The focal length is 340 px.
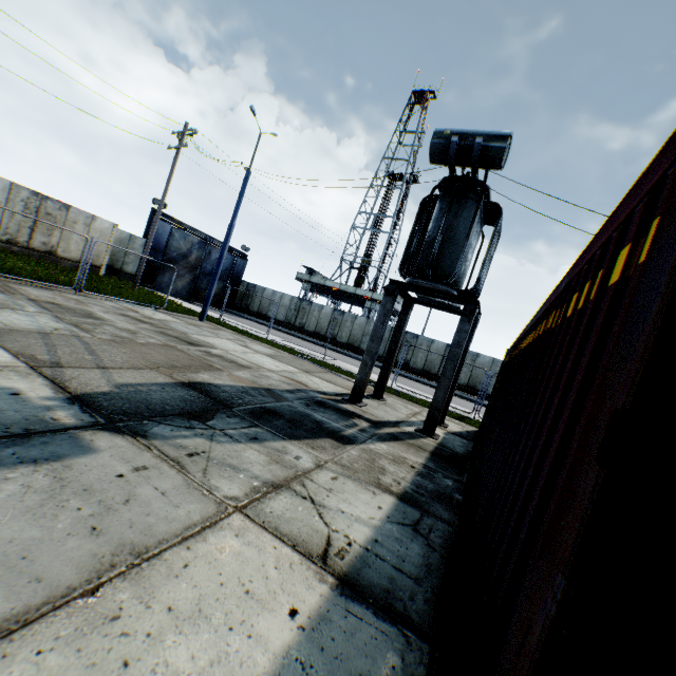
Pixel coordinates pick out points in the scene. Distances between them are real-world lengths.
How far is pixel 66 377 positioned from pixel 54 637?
4112mm

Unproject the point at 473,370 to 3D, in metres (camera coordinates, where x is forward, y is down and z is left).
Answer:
(26.94, 2.57, -10.82)

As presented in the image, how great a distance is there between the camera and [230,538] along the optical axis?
2.77m

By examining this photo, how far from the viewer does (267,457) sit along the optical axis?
14.5ft

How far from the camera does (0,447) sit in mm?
2941

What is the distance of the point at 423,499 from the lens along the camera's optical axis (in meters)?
4.74

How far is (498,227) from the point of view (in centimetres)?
886

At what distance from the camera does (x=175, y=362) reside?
758cm

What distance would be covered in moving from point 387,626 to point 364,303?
40.6 m

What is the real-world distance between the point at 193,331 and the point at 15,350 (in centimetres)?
779

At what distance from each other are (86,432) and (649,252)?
4616 millimetres

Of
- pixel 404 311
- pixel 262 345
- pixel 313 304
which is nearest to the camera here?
pixel 404 311

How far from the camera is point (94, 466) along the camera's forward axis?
3104mm

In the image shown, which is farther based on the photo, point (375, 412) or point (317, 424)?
point (375, 412)

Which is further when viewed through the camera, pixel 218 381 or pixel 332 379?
pixel 332 379

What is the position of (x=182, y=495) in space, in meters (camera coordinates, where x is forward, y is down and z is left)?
(3.10, 1.45, 1.43)

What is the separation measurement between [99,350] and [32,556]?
5.50 meters

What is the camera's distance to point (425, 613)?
105 inches

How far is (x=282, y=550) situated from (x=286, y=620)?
0.64 metres

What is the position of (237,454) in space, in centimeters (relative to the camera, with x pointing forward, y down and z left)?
(423, 146, 126)

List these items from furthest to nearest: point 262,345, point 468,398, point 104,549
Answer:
point 468,398
point 262,345
point 104,549

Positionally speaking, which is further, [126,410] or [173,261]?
[173,261]

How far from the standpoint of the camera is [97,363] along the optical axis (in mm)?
5840
